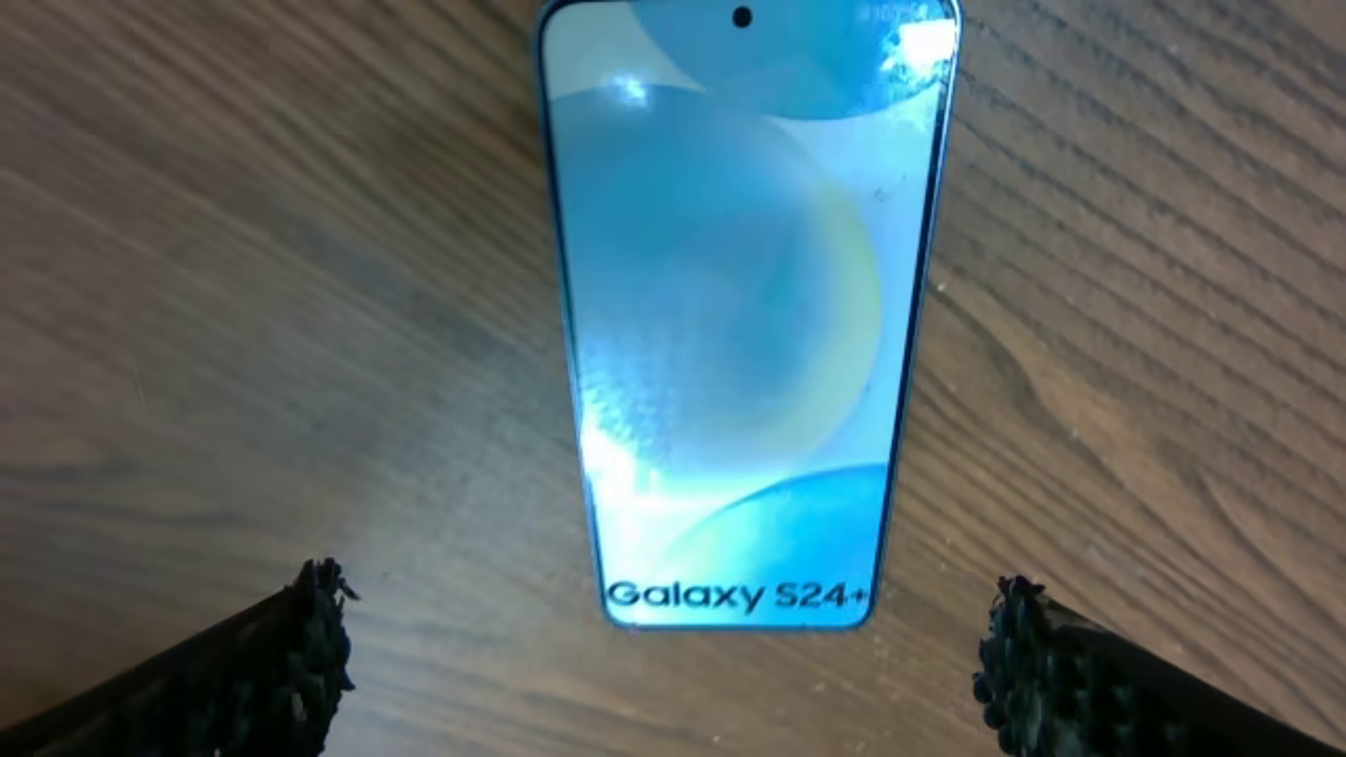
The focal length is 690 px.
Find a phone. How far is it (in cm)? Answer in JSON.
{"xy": [745, 116], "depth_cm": 12.7}
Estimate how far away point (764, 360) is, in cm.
15.0
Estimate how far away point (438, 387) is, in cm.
16.7
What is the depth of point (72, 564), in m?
0.200
